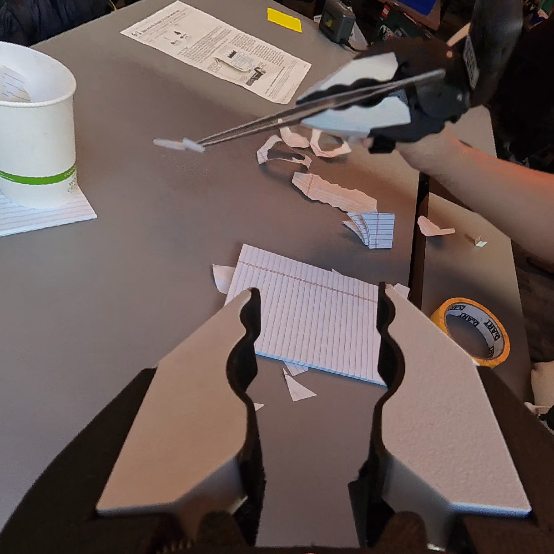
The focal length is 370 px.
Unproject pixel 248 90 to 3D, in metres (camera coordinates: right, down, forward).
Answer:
(-0.039, -0.305, 0.670)

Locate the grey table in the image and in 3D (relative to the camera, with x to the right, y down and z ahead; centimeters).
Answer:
(121, 310), at (-13.5, 3.4, 34.6)

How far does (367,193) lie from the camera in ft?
1.862

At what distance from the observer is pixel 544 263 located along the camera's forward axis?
2.436 meters

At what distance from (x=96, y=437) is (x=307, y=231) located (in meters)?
0.417

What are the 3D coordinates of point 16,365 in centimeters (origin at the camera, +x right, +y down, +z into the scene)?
(-19.3, 6.9, 29.6)

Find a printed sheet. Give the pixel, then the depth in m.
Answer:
(215, 51), 0.727 m

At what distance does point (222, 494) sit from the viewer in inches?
2.63

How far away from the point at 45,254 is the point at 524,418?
397mm

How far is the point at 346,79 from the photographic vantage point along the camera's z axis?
35.3cm

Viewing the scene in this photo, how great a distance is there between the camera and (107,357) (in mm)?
314

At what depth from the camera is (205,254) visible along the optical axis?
41.2cm

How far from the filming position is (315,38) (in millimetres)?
913

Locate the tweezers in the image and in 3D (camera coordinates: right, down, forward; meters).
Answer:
[286,117], at (0.013, -0.148, 0.372)

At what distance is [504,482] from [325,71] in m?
0.883

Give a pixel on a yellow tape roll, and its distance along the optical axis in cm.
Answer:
(475,329), 43.3 cm

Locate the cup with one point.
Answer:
(17,126)

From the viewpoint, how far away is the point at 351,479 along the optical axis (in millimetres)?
286

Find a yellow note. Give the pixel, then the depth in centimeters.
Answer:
(284, 20), 93.0 centimeters
